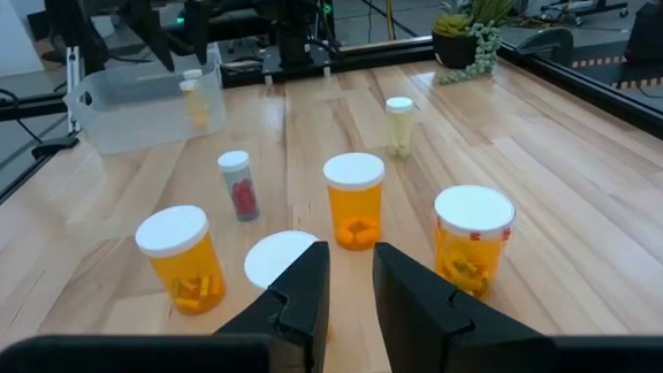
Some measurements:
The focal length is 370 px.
Distance, the point at (543, 74) to the point at (160, 301)? Give it in millimetres. Answer: approximately 619 mm
how far is the point at (107, 243) from the point at (175, 321) in real life
Give it in millimetres. Answer: approximately 127 mm
The point at (91, 0) or the point at (107, 243), which one's closer? Answer: the point at (107, 243)
What's the front-to-back distance from the point at (374, 159) to the point at (274, 222), relative to the camera? Give it in millimetres. Answer: approximately 58 mm
